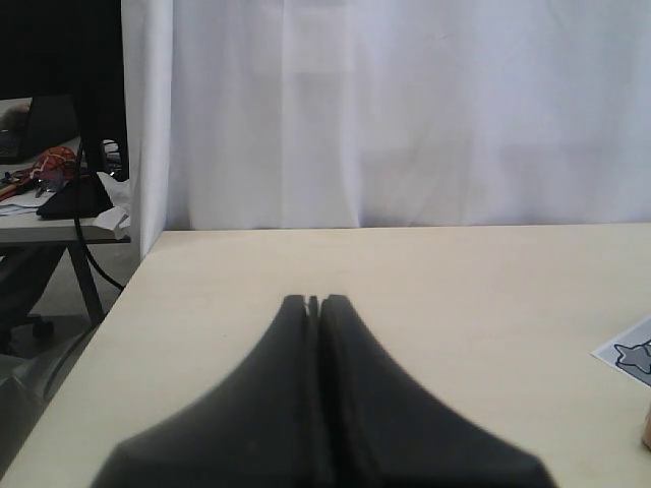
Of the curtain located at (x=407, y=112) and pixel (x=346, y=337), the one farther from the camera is the curtain located at (x=407, y=112).
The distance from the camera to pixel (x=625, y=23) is 59.5cm.
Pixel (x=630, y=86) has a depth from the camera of 62.1cm.
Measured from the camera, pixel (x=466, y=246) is 64.1cm away.
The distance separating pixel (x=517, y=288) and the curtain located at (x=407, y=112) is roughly 25.6cm.
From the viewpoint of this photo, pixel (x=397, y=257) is 61.9cm away.
